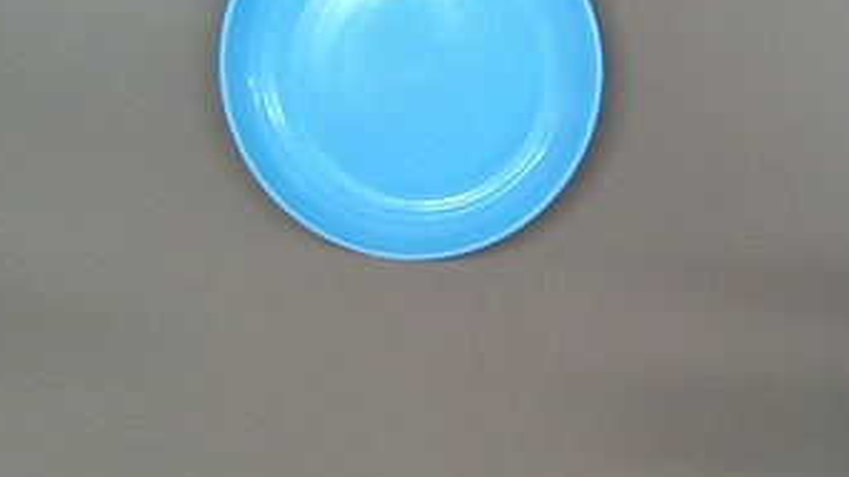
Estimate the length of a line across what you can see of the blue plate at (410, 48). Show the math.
Real size ≈ 19.9 cm
Edge pixels: (220, 67), (600, 67)
Size in the image = 600 - 220 = 380 px
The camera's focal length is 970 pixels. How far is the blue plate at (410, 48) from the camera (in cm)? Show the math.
Depth = focal length · real size / size in the image = 970 · 19.9 / 380 = 50.8 cm
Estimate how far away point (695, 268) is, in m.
0.55
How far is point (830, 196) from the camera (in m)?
0.54
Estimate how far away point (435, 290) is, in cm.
54.8
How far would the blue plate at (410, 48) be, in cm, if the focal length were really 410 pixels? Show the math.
Depth = focal length · real size / size in the image = 410 · 19.9 / 380 = 21.5 cm
